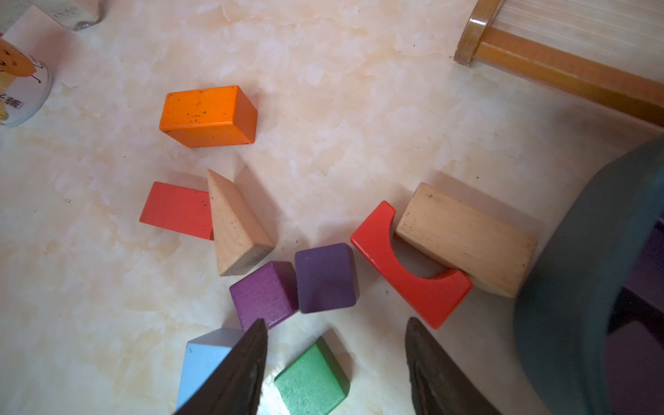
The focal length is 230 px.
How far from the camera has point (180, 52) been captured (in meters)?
0.223

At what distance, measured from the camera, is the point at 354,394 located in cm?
13.2

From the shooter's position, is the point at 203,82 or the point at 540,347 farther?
the point at 203,82

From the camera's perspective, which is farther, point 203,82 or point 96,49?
point 96,49

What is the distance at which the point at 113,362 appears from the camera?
160 millimetres

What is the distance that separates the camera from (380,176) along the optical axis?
0.161 meters

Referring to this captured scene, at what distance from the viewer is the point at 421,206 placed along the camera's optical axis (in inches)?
4.84

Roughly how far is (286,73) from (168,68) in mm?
121

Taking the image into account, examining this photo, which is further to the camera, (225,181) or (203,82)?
(203,82)

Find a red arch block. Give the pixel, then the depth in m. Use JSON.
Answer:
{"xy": [414, 284], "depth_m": 0.115}

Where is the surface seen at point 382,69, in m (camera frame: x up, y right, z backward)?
(0.094, 0.038, -0.181)

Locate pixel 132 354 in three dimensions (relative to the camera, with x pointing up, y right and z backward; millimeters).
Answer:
(-99, -138, -159)

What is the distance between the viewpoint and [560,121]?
15.0 centimetres

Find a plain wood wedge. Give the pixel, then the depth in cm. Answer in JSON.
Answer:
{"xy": [234, 223], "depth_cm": 13.7}

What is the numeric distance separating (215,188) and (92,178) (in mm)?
149

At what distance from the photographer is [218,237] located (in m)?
0.137

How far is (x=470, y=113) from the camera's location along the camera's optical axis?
0.161 m

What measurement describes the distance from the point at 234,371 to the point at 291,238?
93mm

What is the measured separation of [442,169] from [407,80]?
70 millimetres
